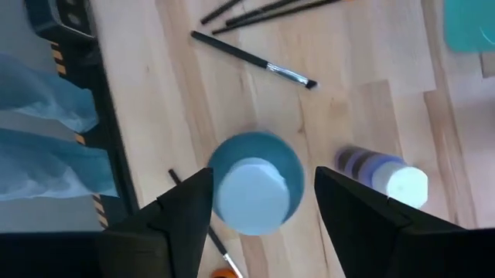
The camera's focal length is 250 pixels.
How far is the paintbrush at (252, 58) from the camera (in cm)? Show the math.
Real size ≈ 13.3 cm
Edges: (191, 32), (315, 86)
Size in the image = √((315 − 191)² + (86 − 32)²) = 135 px
Depth = focal length × real size / size in the image = 250 × 13.3 / 135 = 24.6 cm
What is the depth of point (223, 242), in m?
0.263
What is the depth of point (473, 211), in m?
0.248
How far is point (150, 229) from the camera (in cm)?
5.7
